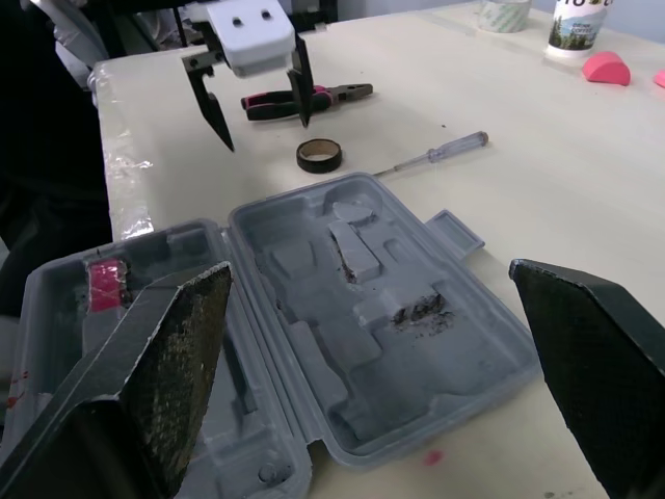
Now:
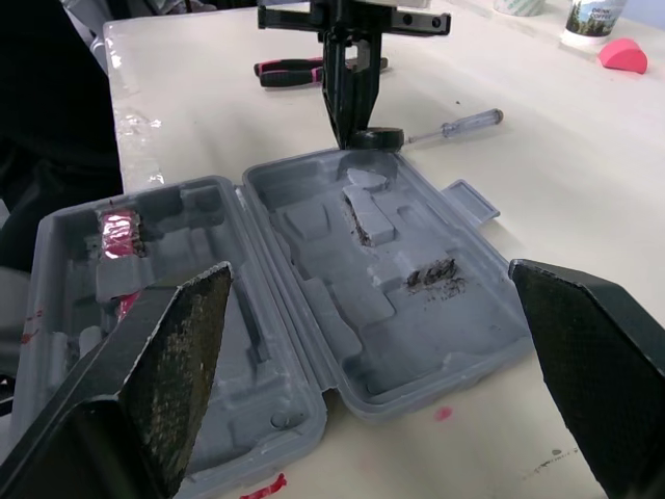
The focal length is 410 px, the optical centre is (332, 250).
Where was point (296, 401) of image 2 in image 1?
[283, 453]
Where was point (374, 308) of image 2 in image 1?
[361, 349]
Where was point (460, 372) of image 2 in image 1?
[447, 416]
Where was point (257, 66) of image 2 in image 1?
[243, 99]
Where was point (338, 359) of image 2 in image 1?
[323, 408]
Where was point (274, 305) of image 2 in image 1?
[260, 352]
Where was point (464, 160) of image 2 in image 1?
[450, 186]
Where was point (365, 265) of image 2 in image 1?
[351, 304]
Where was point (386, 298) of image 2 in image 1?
[373, 338]
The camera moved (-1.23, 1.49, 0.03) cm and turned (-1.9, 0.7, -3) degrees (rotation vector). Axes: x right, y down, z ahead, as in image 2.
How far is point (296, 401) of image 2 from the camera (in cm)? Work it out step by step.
Same point in image 1: (283, 453)
Lens distortion: small
Without the rotation = (283, 453) rotated by (1.9, -0.7, 3) degrees = (269, 434)
Disparity in y = 434 − 401 = 33 px
Pixels from centre = 434 − 250 = 184 px
Depth = (focal length × move down − pixels from centre × move ahead) / disparity = (410 × 1.49 − 184 × 0.03) / 33 = (610.9 − 5.52) / 33 = 605.38 / 33 = 18.3 cm
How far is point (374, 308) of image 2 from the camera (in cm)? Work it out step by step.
Same point in image 1: (361, 349)
Lens distortion: small
Without the rotation = (361, 349) rotated by (1.9, -0.7, 3) degrees = (351, 336)
Disparity in y = 336 − 308 = 28 px
Pixels from centre = 336 − 250 = 86 px
Depth = (focal length × move down − pixels from centre × move ahead) / disparity = (410 × 1.49 − 86 × 0.03) / 28 = (610.9 − 2.58) / 28 = 608.32 / 28 = 21.7 cm
